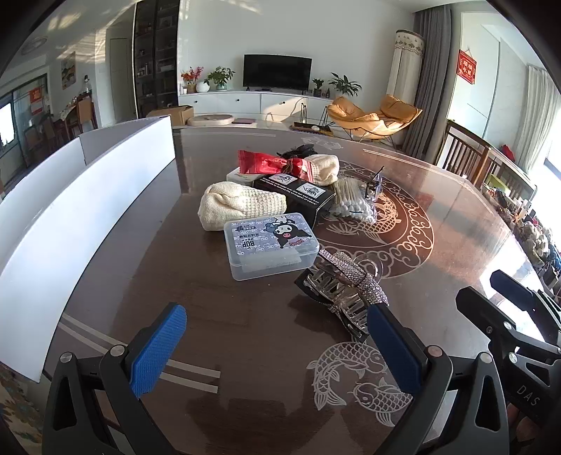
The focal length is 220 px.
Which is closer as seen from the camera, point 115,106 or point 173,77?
point 173,77

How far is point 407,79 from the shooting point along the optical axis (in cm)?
169.5

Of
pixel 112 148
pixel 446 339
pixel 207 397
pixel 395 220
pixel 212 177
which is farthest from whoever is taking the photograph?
pixel 212 177

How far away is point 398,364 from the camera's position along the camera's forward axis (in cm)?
6.9

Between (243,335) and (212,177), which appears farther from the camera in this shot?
(212,177)

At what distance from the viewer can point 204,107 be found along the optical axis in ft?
8.000

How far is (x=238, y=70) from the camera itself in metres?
2.189

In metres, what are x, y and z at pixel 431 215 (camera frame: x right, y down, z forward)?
(0.318, -0.053, 0.350)

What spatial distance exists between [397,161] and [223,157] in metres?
0.497

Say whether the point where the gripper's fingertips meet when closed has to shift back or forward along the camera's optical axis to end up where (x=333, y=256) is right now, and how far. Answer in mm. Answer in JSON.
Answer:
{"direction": "forward", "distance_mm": 42}

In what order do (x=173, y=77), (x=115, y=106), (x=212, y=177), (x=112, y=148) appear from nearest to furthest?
(x=112, y=148) → (x=212, y=177) → (x=173, y=77) → (x=115, y=106)

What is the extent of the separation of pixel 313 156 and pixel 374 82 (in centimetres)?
294.0

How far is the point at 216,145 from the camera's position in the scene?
0.487 metres

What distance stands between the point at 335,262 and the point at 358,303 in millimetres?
48

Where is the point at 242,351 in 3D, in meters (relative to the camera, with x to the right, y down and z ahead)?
(-0.028, 0.095, 0.167)

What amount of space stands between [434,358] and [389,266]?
210 mm

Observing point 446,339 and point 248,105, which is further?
point 248,105

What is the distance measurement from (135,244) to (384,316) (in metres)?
0.281

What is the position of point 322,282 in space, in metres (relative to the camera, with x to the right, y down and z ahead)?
(0.042, 0.036, 0.185)

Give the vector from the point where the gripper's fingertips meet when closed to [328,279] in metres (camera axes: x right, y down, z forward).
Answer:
(0.047, -0.002, 0.051)

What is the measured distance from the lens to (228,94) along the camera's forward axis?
2299 millimetres

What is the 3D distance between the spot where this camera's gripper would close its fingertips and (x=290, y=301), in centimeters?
8.1

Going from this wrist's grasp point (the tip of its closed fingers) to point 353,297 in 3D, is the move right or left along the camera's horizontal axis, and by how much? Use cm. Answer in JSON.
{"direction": "right", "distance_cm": 7.1}

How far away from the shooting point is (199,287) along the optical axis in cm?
20.9

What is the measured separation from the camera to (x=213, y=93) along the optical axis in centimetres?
229.5

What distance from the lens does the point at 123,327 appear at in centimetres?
16.3

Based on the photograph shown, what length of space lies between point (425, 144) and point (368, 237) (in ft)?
8.700
